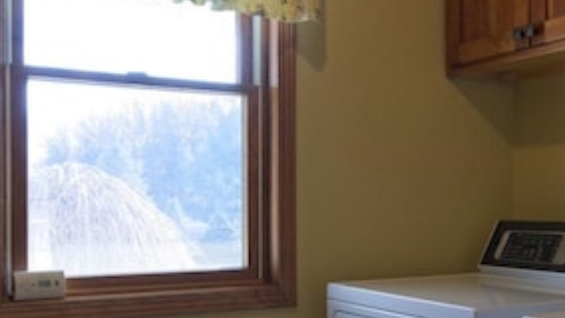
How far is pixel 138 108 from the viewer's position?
7.70 ft

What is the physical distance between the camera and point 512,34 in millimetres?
2346

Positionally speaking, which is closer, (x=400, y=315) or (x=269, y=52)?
(x=400, y=315)

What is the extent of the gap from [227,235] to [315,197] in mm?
293

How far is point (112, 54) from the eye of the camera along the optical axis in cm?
232

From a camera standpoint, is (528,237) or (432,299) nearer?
(432,299)

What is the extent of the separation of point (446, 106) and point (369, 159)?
0.37 meters

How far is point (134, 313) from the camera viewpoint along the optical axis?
223 cm

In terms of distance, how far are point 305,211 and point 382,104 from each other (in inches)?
17.9

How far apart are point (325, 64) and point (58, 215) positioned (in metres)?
0.91

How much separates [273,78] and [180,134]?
330mm

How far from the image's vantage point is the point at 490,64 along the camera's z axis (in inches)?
98.3

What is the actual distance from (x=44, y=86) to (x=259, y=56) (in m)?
0.63

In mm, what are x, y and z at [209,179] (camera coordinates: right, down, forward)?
(-214, 65, 2412)

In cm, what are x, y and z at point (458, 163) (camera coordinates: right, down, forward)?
(62, 2, 270)

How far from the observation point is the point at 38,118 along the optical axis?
2.22 m

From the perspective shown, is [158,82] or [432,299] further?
[158,82]

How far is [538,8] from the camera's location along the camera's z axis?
2247 millimetres

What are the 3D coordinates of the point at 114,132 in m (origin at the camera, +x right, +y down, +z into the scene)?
(-0.47, -0.07, 2.31)

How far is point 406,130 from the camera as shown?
2.61 metres

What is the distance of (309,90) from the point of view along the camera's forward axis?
247cm
